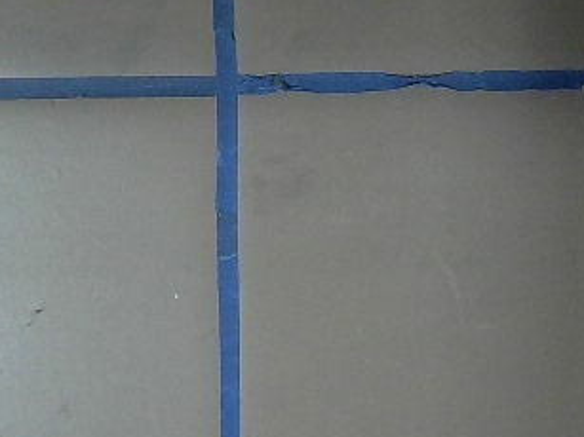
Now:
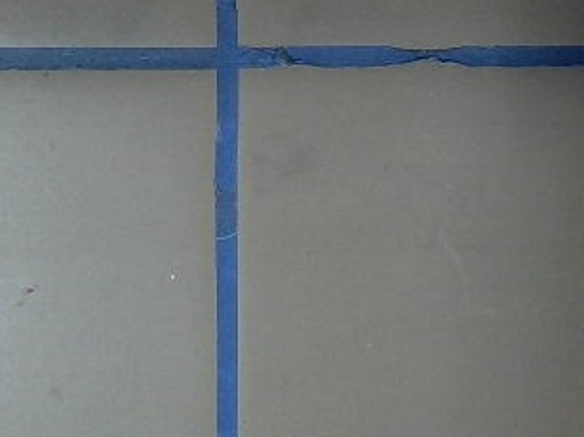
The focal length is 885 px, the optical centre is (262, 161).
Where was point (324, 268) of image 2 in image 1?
[322, 287]
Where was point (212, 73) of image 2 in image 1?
[212, 100]
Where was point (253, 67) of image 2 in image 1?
[252, 94]
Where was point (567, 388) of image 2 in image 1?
[560, 400]
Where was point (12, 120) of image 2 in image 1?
[20, 147]
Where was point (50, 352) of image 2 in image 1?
[58, 371]
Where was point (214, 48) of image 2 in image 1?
[213, 76]
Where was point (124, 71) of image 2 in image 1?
[128, 99]
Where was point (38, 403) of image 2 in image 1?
[48, 421]
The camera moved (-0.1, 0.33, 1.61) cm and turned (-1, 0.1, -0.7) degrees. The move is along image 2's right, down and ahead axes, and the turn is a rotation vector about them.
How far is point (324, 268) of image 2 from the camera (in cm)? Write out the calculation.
Same point in image 1: (322, 287)
Lens distortion: small
Corrected for the turn = (322, 287) rotated by (1, -0.1, 0.7) degrees = (319, 272)
Shift in x = 319 - 324 = -5 px, too small to triangulate
Estimated depth ≈ 43.0 cm
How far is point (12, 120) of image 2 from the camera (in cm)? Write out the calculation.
Same point in image 1: (20, 147)
Lens distortion: small
Corrected for the turn = (20, 147) rotated by (1, -0.1, 0.7) degrees = (19, 129)
Shift in y = 129 - 120 = 9 px, too small to triangulate
Estimated depth ≈ 41.1 cm
